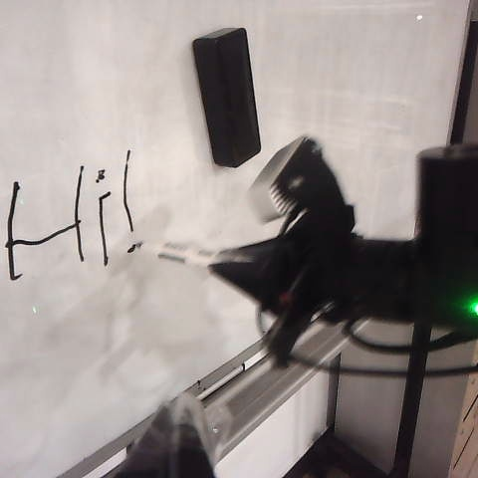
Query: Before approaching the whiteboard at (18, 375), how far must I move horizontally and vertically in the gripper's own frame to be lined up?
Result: left by 5.9 inches, down by 7.5 inches
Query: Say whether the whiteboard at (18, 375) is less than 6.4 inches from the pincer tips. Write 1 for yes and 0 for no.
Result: 0
